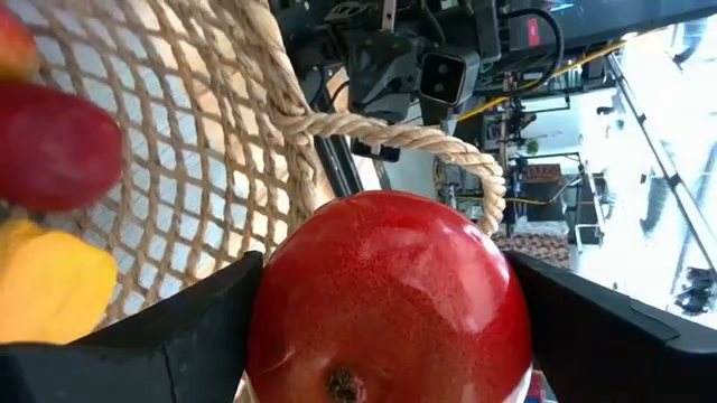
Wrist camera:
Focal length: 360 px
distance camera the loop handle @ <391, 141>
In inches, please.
Approx. 6.8 in.
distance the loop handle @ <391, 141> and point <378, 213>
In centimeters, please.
Approx. 9.1 cm.
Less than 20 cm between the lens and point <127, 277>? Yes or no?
No.
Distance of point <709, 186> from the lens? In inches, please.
Approx. 144.1 in.
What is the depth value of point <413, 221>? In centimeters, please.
Approx. 8.6 cm.
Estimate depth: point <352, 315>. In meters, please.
Approx. 0.079 m.
